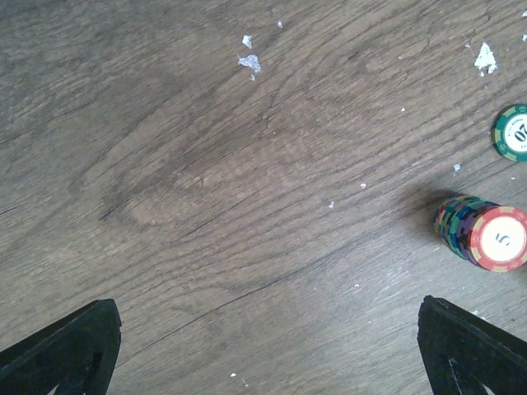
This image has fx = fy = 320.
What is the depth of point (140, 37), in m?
0.218
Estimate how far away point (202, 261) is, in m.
0.232
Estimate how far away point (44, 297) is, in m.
0.232
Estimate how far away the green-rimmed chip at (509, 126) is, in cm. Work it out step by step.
Real span ≈ 3.6 cm
Endpoints: (509, 107), (509, 159)
Apparent span = 159 - 107 = 52 px
Distance from the camera = focal length · real span / apparent span = 320 · 3.6 / 52 = 22.2 cm
